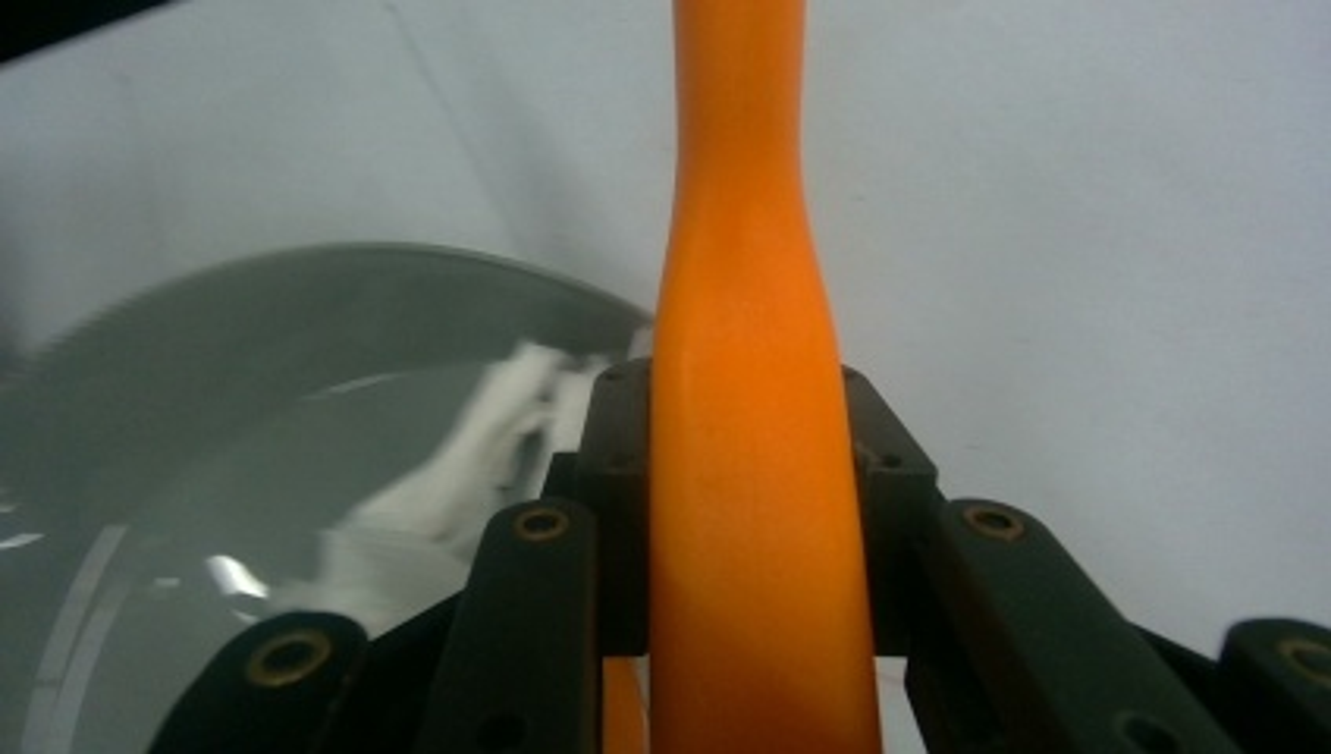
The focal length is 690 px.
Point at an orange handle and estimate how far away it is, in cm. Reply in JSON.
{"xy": [761, 592], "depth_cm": 6.8}
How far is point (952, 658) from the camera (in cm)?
6.7
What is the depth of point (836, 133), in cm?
18.7
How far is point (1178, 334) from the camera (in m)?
0.152
